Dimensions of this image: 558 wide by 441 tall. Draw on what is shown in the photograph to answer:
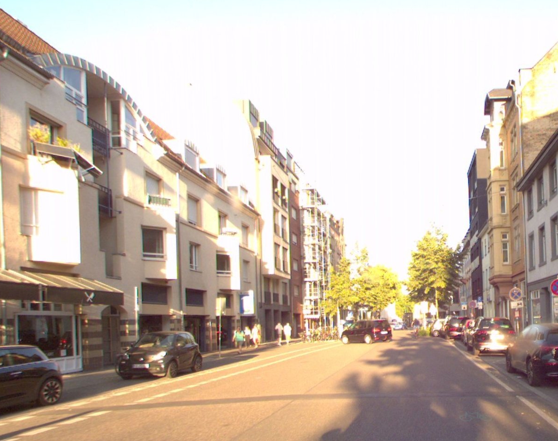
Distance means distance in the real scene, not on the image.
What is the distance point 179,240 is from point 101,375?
1071cm

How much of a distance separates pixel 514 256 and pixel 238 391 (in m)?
25.2

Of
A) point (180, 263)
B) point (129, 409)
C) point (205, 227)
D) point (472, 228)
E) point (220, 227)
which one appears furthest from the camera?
point (472, 228)

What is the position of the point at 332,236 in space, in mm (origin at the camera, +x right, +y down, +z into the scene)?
(8277, 2141, 71137)

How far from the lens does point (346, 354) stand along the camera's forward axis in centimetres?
2033

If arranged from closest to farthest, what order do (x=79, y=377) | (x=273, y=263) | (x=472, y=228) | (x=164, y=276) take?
1. (x=79, y=377)
2. (x=164, y=276)
3. (x=273, y=263)
4. (x=472, y=228)

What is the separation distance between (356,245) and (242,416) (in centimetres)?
4779

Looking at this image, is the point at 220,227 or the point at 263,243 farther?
the point at 263,243

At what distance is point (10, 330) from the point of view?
16901 mm

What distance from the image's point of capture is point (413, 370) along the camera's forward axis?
1232cm

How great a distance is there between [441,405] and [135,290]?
61.3 ft

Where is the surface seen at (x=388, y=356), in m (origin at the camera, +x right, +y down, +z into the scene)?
(4.46, 5.49, 18.06)

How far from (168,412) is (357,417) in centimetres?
379

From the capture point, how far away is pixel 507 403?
270 inches

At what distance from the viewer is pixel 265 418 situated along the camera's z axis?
7.15m

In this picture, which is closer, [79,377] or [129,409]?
[129,409]

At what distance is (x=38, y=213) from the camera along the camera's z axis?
19.0m

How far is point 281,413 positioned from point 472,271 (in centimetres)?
5050

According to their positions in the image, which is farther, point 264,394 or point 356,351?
point 356,351

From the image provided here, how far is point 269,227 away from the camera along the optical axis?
4045 centimetres

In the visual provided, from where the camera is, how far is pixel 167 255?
82.1ft

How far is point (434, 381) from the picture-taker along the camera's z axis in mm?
10106

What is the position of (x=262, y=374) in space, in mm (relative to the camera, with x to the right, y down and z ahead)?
(-537, 4720, 14296)
